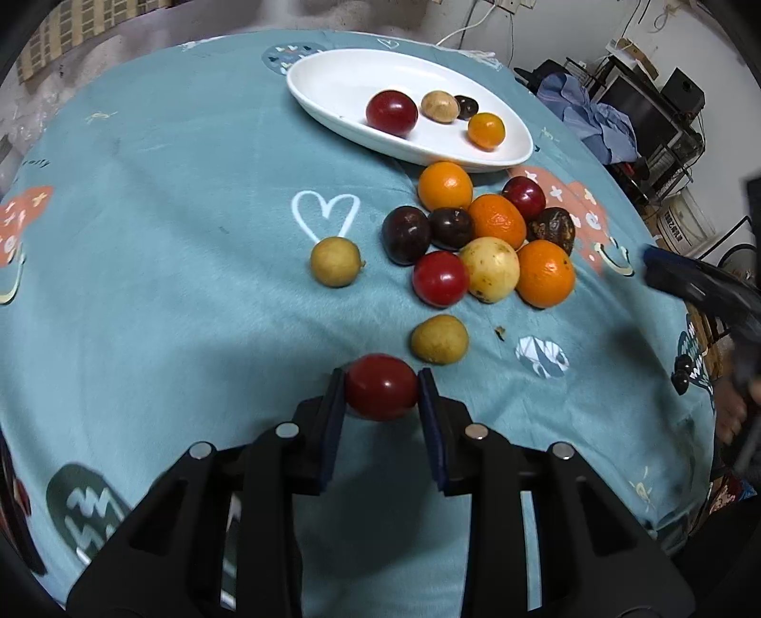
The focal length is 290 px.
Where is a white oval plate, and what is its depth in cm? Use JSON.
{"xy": [333, 81], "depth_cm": 24.6}
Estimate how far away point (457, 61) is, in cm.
39.8
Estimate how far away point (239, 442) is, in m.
0.109
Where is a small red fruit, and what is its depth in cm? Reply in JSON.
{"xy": [381, 388], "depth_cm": 10.7}
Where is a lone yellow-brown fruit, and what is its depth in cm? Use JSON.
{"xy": [336, 262], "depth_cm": 13.9}
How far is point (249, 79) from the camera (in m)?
0.230
